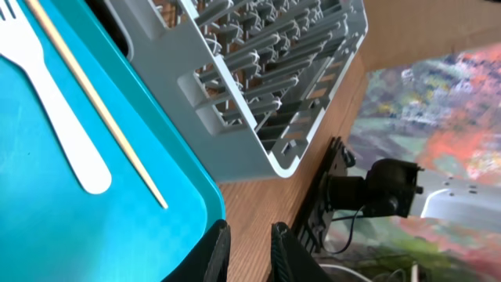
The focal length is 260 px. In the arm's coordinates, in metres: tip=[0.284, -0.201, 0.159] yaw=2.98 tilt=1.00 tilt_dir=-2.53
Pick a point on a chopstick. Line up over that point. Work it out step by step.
Chopstick: pixel (138, 164)
Where the gripper would land: (95, 205)
Error right in the image ≈ 0.031 m
Error up in the image ≈ 0.035 m
Image right, in the arm's axes = (cos(yaw), sin(yaw)) = (cos(2.98), sin(2.98)) = (-0.987, 0.161)
Image up, in the arm's axes = (-sin(yaw), cos(yaw)) = (-0.161, -0.987)
Move = error right × image right + error up × image up = 0.031 × (-0.987, 0.161) + 0.035 × (-0.161, -0.987) = (-0.036, -0.030) m
Target = tip + move = (0.284, -0.201) + (-0.036, -0.030) = (0.248, -0.231) m
Distance to move = √((-0.036)² + (-0.030)²) = 0.047 m
Already lined up (within 0.02 m)? 0.047 ≥ 0.02, so no
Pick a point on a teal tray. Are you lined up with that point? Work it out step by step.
Teal tray: pixel (79, 236)
Where the gripper would land: (95, 205)
Error right in the image ≈ -0.008 m
Error up in the image ≈ -0.024 m
Image right, in the arm's axes = (cos(yaw), sin(yaw)) = (cos(2.98), sin(2.98)) = (-0.987, 0.161)
Image up, in the arm's axes = (-sin(yaw), cos(yaw)) = (-0.161, -0.987)
Move = error right × image right + error up × image up = -0.008 × (-0.987, 0.161) + (-0.024) × (-0.161, -0.987) = (0.012, 0.022) m
Target = tip + move = (0.284, -0.201) + (0.012, 0.022) = (0.296, -0.179) m
Distance to move = √(0.012² + 0.022²) = 0.025 m
Lined up (within 0.02 m)? 0.025 ≥ 0.02, so no
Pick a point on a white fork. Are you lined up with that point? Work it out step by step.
White fork: pixel (21, 49)
Where the gripper would land: (95, 205)
Error right in the image ≈ -0.060 m
Error up in the image ≈ 0.109 m
Image right, in the arm's axes = (cos(yaw), sin(yaw)) = (cos(2.98), sin(2.98)) = (-0.987, 0.161)
Image up, in the arm's axes = (-sin(yaw), cos(yaw)) = (-0.161, -0.987)
Move = error right × image right + error up × image up = -0.060 × (-0.987, 0.161) + 0.109 × (-0.161, -0.987) = (0.042, -0.117) m
Target = tip + move = (0.284, -0.201) + (0.042, -0.117) = (0.326, -0.318) m
Distance to move = √(0.042² + (-0.117)²) = 0.124 m
Lined up (within 0.02 m)? 0.124 ≥ 0.02, so no
